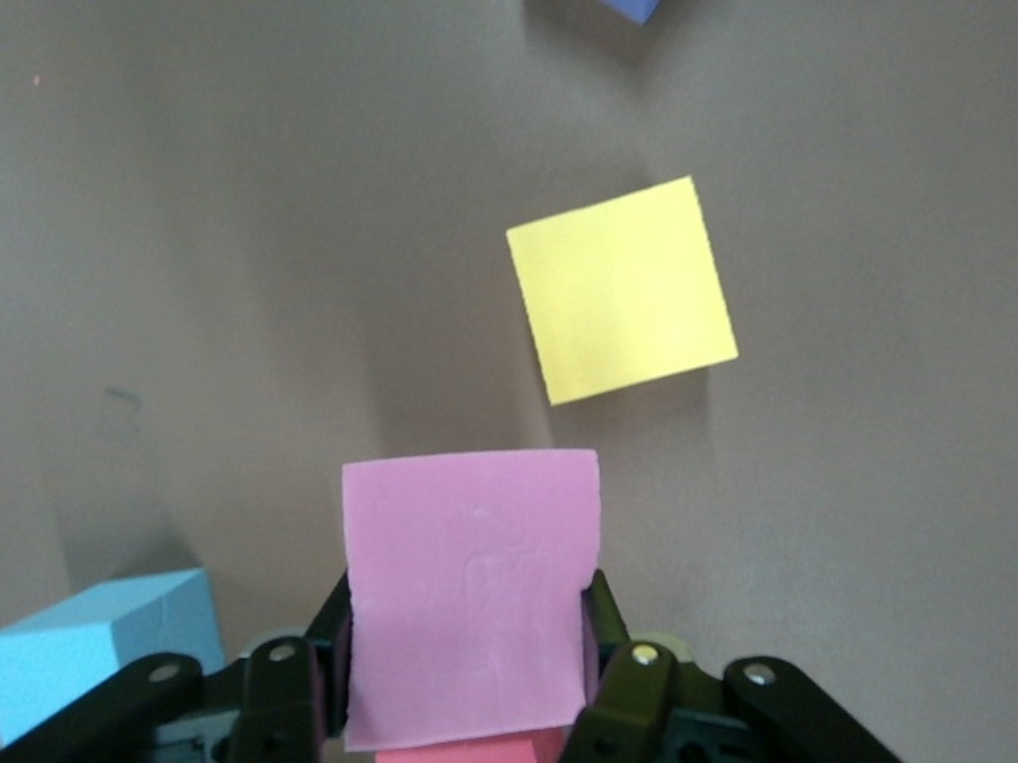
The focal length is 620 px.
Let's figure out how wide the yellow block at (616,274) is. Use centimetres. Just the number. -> 6.1
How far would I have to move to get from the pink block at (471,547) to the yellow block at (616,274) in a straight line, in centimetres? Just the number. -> 10.4
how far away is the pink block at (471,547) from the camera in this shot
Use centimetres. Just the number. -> 13.8
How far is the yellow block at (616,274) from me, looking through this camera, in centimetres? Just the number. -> 19.9
